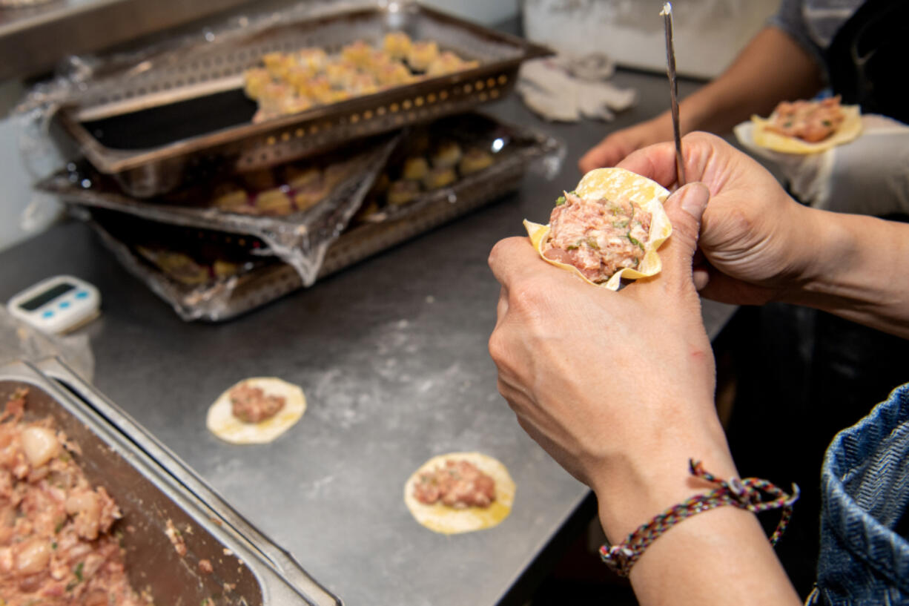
Say which is nearer to the lens: the stacked metal tray at [340, 256] or the white glove at [572, 88]. -> the stacked metal tray
Say which is nearer to the lens: the metal perforated tray at [219, 108] or the colorful braided bracelet at [700, 504]. -> the colorful braided bracelet
